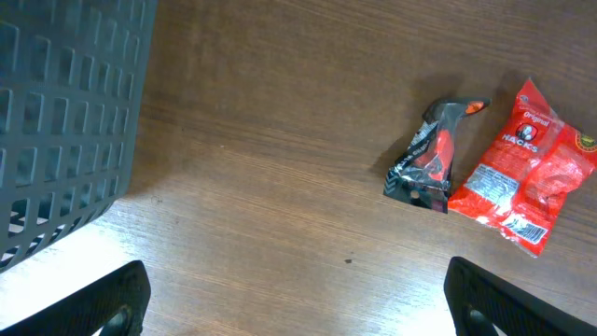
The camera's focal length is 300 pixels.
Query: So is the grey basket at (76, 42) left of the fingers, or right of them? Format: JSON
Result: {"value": "left"}
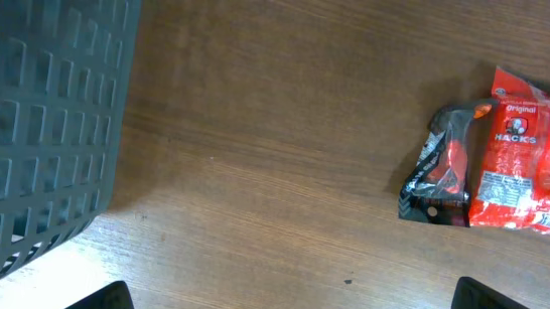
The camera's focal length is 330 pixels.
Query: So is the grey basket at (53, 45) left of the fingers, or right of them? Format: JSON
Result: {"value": "left"}
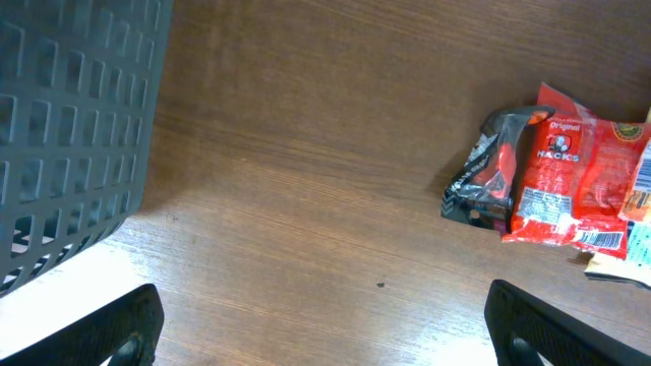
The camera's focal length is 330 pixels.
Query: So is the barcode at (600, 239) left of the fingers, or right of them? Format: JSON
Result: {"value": "right"}
